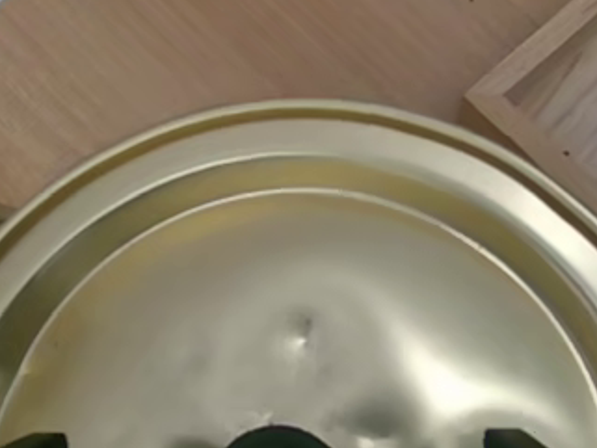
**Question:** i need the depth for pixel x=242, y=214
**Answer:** About 0.160 m from the camera.

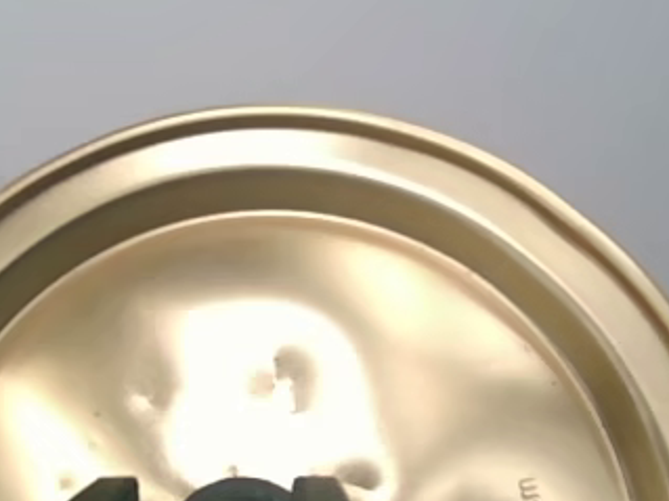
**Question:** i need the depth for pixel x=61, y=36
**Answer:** About 0.401 m from the camera.

